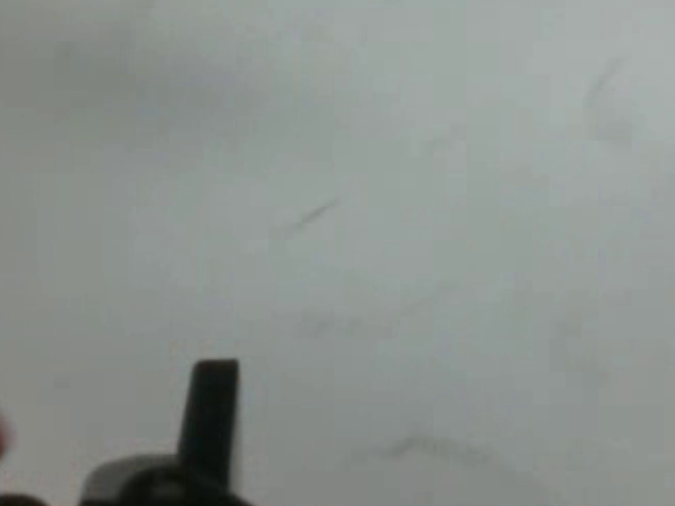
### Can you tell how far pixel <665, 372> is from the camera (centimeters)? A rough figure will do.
42

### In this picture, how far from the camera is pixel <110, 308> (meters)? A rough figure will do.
0.40

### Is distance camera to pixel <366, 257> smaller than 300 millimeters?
no

